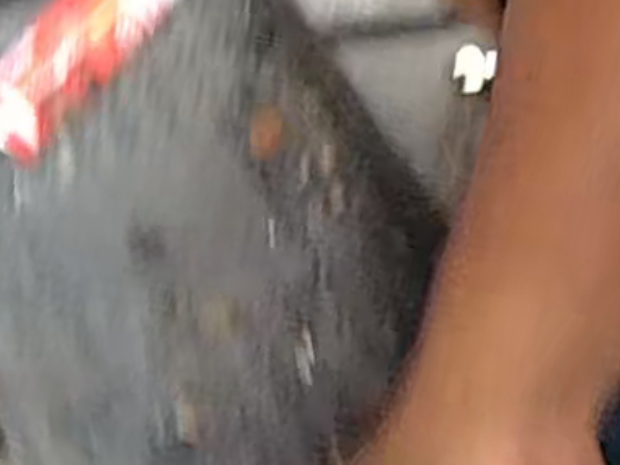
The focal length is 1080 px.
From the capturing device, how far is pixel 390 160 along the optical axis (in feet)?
2.31

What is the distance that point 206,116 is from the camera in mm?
711

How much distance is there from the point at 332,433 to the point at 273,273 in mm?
110

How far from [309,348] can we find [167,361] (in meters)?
0.09

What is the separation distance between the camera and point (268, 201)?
700 mm

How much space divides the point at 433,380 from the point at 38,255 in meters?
0.40

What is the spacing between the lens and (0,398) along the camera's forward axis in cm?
64.3

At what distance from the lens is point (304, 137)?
0.71 metres

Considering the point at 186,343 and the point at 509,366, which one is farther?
the point at 186,343

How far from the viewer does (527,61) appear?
13.61 inches

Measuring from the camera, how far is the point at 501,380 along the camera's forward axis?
0.33 m

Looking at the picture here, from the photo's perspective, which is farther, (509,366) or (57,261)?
(57,261)

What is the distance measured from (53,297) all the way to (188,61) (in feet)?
0.60

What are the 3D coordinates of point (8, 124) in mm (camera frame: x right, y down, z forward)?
(-183, -65, 648)

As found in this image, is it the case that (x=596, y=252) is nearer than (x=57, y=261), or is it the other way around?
(x=596, y=252)

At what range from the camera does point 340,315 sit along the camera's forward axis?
26.58 inches

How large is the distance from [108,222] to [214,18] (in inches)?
6.21

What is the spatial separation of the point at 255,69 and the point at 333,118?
0.205 feet

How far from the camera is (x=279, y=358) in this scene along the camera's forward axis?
665 mm

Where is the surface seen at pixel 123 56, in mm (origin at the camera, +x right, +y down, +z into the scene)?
(-119, -112, 681)

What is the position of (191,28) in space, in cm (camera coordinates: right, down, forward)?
(-8.0, -13.7, 72.3)
